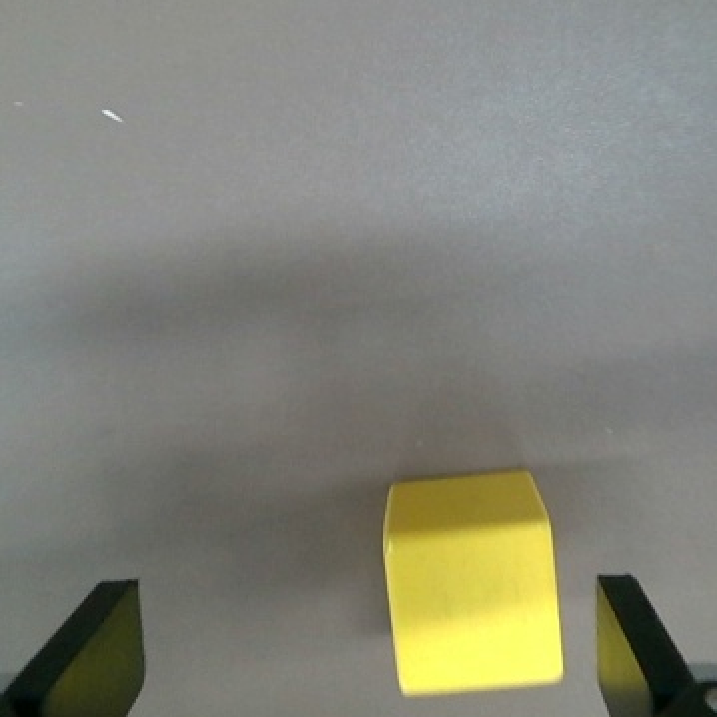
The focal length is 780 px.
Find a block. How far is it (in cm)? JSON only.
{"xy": [470, 584], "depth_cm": 22.9}
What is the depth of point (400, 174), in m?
0.26
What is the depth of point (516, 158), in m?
0.26
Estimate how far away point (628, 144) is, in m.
0.26
